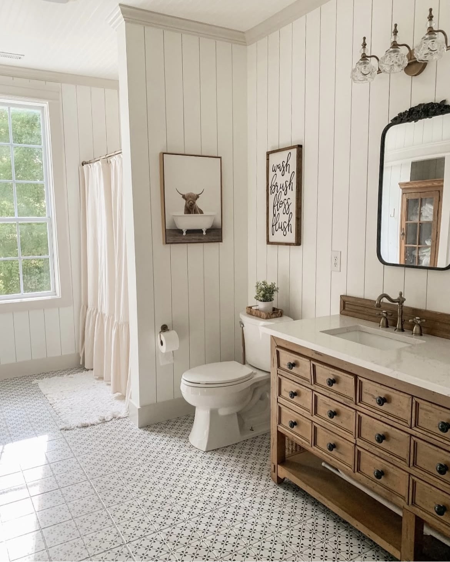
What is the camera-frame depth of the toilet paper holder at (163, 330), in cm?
307.6
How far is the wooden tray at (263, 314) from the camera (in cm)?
294.5
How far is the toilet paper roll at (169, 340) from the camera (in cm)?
300.4
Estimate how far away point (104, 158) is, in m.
3.74
